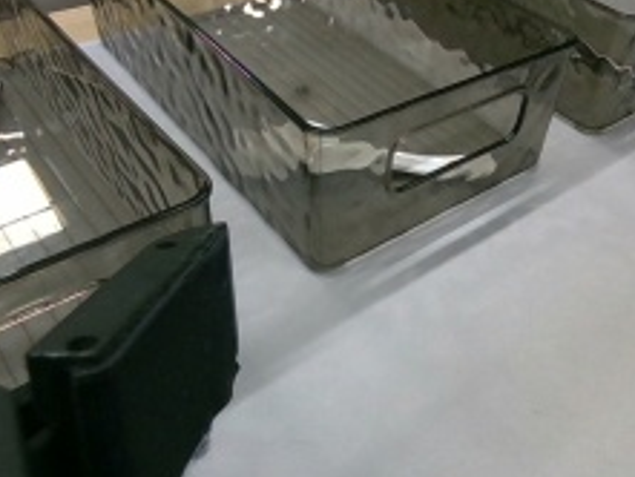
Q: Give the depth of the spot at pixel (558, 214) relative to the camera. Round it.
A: approx. 12 in
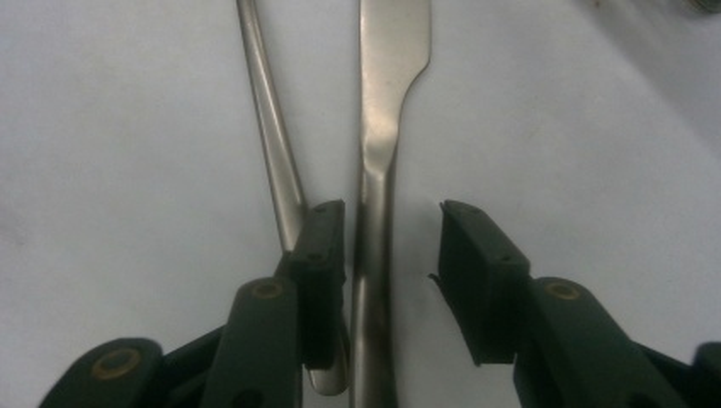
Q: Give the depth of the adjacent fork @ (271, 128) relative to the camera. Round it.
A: approx. 4 in
